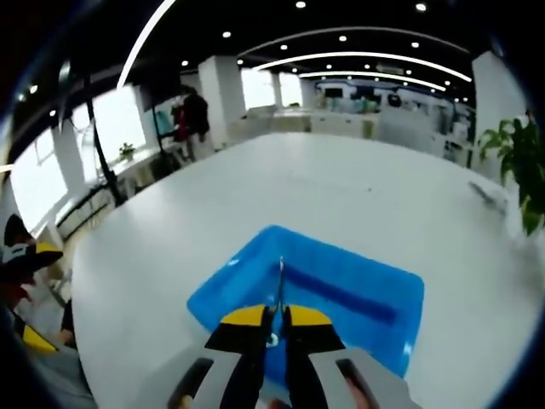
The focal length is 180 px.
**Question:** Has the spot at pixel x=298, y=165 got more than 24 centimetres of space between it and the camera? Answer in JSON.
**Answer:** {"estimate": true}

